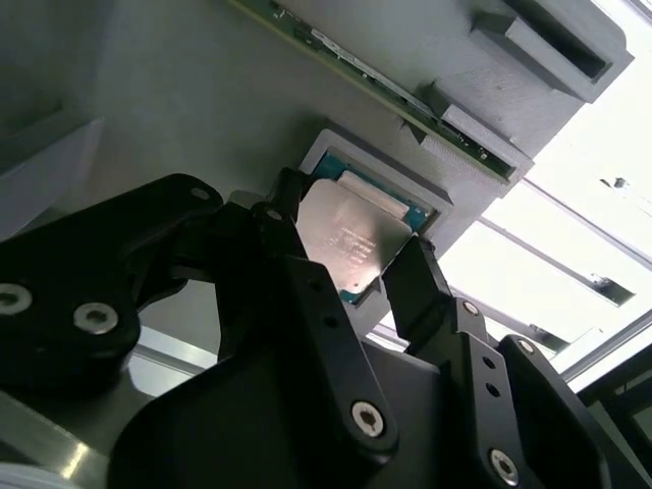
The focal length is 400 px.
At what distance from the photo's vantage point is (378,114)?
0.14 metres

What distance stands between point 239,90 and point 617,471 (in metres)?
0.14

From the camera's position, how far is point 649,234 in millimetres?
178

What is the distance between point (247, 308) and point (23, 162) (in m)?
0.08

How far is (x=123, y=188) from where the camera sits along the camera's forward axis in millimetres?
157

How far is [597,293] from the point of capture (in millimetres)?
195

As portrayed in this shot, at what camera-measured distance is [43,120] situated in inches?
5.12

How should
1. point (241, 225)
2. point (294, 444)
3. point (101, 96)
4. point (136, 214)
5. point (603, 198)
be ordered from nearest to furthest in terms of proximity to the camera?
point (294, 444)
point (136, 214)
point (241, 225)
point (101, 96)
point (603, 198)

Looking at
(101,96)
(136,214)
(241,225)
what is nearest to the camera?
(136,214)

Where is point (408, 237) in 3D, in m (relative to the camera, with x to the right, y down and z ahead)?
(0.031, -0.002, 0.152)

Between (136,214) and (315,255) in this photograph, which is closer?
(136,214)

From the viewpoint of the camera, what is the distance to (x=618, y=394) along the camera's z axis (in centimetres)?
119.5

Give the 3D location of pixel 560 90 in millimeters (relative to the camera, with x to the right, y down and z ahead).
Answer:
(75, -48, 127)

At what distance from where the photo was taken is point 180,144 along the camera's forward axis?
0.15 m

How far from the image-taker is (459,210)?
0.16 m

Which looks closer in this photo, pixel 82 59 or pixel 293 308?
pixel 293 308

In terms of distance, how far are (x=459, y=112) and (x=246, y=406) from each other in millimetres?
99

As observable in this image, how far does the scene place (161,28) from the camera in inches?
4.99

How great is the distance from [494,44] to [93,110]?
138 millimetres

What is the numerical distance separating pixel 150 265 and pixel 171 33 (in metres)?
0.08

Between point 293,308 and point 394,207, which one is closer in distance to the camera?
point 293,308

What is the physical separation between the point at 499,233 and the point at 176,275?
0.14 m

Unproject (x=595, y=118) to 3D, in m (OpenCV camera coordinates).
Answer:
(0.102, -0.046, 0.150)
